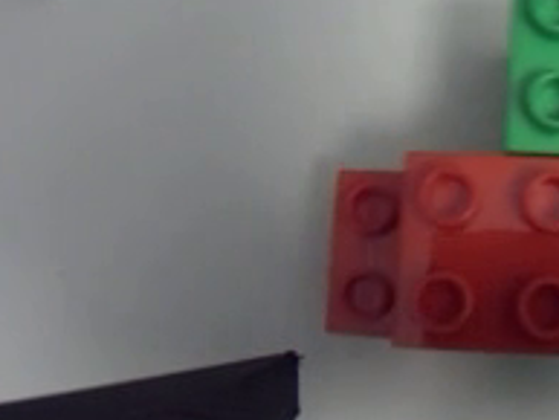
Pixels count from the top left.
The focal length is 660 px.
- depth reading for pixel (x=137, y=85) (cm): 16.7
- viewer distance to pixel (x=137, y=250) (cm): 16.1
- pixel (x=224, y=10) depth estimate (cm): 16.2
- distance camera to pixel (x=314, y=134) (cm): 15.0
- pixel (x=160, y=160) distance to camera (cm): 16.2
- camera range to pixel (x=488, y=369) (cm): 13.0
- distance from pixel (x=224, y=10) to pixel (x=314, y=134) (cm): 4.2
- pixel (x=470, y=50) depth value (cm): 14.0
